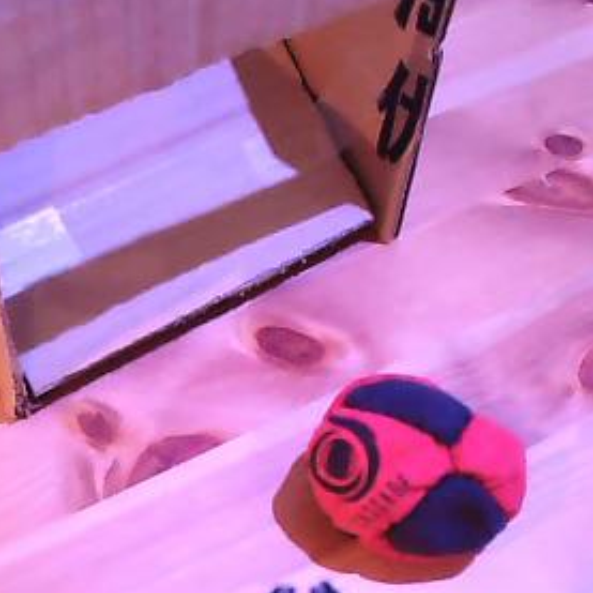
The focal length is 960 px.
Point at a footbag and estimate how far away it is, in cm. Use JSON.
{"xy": [416, 467], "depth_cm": 24.2}
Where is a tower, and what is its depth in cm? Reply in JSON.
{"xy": [105, 9], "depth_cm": 19.7}
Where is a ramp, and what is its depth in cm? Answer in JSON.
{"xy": [150, 225], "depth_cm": 31.0}
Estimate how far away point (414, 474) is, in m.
0.241
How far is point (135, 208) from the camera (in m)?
0.309
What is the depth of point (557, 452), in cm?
29.8
